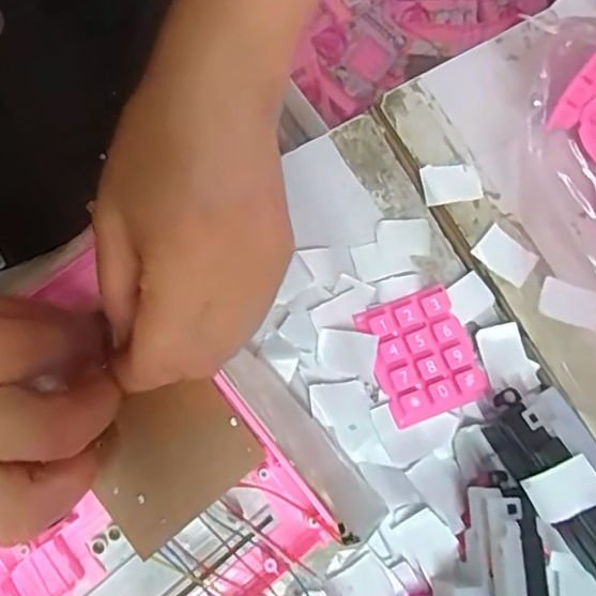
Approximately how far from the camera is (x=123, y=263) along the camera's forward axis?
0.231m

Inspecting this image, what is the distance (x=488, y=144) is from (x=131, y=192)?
0.207 meters

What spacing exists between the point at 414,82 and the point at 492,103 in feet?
0.146

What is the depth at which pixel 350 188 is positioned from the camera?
1.111ft

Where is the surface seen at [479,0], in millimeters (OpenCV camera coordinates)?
(295, -490, 1013)

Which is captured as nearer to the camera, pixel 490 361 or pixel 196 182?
pixel 196 182

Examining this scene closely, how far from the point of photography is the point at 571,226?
336mm

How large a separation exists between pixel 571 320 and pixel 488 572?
0.130 m

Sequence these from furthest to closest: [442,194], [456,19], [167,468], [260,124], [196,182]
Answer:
[456,19] → [442,194] → [167,468] → [260,124] → [196,182]

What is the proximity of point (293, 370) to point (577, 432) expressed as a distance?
0.434 feet

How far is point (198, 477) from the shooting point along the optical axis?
0.269 metres

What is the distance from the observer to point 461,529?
0.302 metres

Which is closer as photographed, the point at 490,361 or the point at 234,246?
the point at 234,246

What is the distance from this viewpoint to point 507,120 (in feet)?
1.111

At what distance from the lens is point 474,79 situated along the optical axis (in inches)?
13.48

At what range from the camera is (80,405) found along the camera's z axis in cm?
20.6

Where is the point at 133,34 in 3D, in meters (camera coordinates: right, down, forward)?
(-0.111, -0.177, 0.393)

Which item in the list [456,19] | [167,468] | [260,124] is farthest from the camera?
[456,19]

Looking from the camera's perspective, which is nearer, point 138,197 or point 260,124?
point 138,197

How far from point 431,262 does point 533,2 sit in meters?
0.944

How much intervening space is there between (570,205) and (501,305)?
0.065 meters

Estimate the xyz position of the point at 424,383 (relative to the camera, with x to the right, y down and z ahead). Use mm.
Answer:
(61, 41, 315)

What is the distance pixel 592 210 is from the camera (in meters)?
0.337
